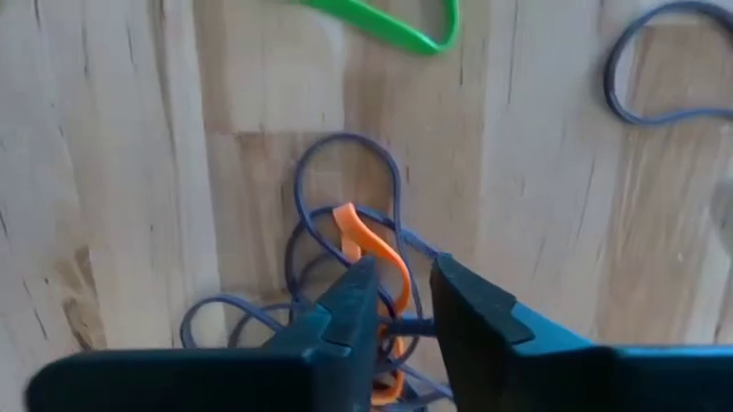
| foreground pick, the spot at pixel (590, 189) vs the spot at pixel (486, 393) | The spot at pixel (486, 393) |
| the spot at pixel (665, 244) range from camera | 12.4 cm |
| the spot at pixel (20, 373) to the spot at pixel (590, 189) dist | 21.2 cm |
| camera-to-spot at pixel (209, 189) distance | 12.0 cm |
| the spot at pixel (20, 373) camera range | 13.6 cm |
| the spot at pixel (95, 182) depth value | 12.0 cm |
